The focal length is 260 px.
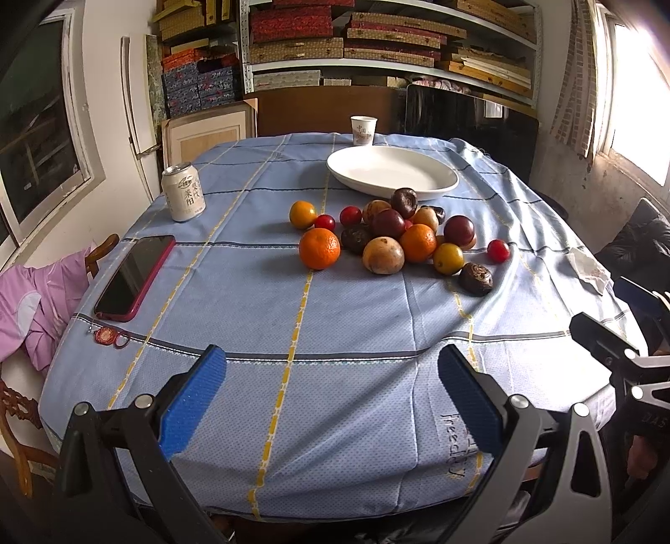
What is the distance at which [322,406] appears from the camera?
0.532 feet

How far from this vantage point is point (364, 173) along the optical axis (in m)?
0.489

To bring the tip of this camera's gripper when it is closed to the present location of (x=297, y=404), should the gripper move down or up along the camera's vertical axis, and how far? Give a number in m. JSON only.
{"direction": "down", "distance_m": 0.055}

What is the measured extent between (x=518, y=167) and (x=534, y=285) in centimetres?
160.4

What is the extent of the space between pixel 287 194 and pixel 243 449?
1.284 ft

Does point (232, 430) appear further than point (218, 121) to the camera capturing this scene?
No

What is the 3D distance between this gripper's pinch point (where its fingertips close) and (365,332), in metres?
0.091

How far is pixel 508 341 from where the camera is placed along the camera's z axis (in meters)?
0.197

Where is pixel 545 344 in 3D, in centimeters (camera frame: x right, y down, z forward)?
(22.4, 7.2, 19.3)

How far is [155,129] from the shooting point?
3.863 ft

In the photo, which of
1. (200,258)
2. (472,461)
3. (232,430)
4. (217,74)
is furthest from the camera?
(217,74)

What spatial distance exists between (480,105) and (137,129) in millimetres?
2043

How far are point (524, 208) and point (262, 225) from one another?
1.676 ft

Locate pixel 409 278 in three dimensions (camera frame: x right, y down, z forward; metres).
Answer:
(0.087, 0.002, 0.277)

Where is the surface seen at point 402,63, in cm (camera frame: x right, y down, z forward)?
(41.0, -122.6, 107.0)

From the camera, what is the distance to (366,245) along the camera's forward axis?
0.282m

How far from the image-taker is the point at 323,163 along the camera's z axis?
54.3 cm

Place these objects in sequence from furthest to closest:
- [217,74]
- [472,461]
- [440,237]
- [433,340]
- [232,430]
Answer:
[217,74]
[440,237]
[433,340]
[232,430]
[472,461]

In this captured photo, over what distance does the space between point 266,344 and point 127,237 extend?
1.170ft

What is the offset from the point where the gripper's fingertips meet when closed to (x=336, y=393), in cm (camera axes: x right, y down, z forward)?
(0.4, 4.9, 3.8)

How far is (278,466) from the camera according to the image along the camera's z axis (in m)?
0.126

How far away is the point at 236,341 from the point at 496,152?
1.760 meters

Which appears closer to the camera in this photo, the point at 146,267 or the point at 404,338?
the point at 404,338

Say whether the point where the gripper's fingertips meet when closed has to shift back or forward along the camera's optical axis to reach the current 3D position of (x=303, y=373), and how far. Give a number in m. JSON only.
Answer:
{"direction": "forward", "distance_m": 0.054}

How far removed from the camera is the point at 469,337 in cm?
19.6

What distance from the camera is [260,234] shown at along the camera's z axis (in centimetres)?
34.3

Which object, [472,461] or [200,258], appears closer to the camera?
[472,461]
